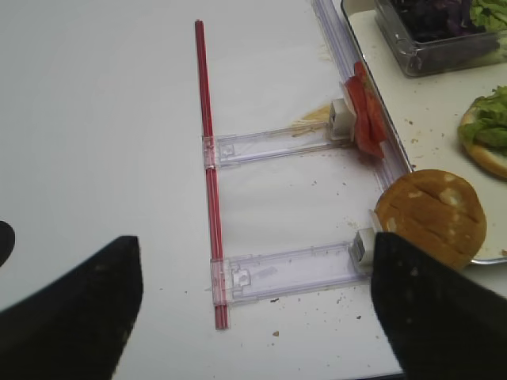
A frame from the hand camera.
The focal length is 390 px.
depth from camera for the tomato slice near (367, 146)
Use a full sentence.
The tomato slice near (367, 146) is at a depth of 360 millimeters.
How far to the left or right of where the gripper is pointing is the tomato slice near (367, 146)? Use a full sentence.
The side offset from the fingertips to the tomato slice near (367, 146) works out to 106 millimeters right.
